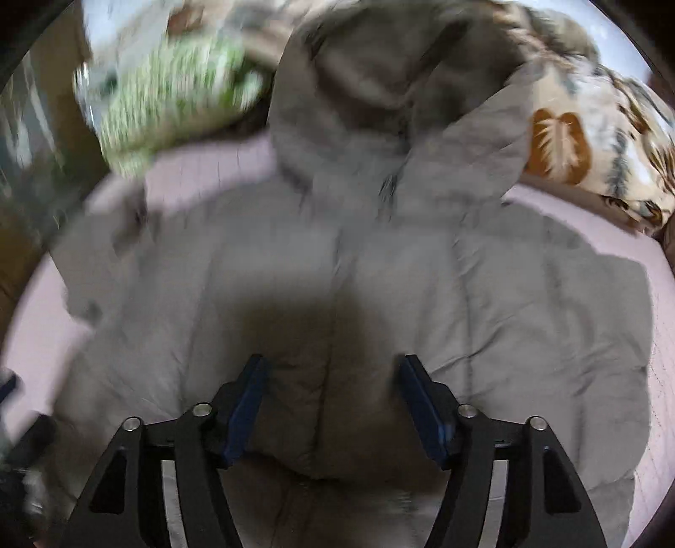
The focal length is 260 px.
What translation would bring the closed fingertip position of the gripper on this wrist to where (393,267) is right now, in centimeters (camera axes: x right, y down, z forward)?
(3.7, -5.1, 3.5)

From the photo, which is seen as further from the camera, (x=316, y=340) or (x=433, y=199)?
(x=433, y=199)

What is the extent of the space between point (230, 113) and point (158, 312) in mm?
311

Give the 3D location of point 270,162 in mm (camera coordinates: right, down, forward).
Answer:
(-102, -207, 374)

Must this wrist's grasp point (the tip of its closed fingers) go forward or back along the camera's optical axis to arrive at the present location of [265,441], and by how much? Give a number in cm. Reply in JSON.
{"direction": "back", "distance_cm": 3.1}

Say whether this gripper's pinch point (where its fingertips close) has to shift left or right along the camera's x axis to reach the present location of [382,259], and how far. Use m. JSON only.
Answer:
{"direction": "right", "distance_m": 0.032}

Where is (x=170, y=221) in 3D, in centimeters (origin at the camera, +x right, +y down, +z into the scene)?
(-18.1, -7.7, 24.0)

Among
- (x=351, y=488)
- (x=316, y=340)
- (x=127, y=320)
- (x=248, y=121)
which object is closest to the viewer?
(x=351, y=488)

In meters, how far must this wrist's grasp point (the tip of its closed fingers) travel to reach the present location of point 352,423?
0.035

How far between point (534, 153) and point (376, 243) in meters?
0.286

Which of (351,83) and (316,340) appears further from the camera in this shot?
(351,83)

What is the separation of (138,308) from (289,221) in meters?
0.145

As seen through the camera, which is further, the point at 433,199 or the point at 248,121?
the point at 248,121

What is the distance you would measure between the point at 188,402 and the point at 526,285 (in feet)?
0.753

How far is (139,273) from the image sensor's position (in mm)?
184

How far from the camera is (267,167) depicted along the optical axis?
14.24 inches

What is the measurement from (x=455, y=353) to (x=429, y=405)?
51mm

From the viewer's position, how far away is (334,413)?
105 millimetres

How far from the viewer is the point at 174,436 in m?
0.061

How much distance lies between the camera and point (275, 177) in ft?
0.854

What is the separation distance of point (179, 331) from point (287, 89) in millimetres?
237

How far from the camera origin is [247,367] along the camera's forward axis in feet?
0.330

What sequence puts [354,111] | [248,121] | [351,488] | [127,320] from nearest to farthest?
1. [351,488]
2. [127,320]
3. [354,111]
4. [248,121]

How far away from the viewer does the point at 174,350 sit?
0.139 metres

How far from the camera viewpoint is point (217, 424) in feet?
0.231

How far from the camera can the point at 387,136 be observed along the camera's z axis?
0.265m

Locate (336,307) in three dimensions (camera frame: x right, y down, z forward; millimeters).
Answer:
(2, 9, 142)
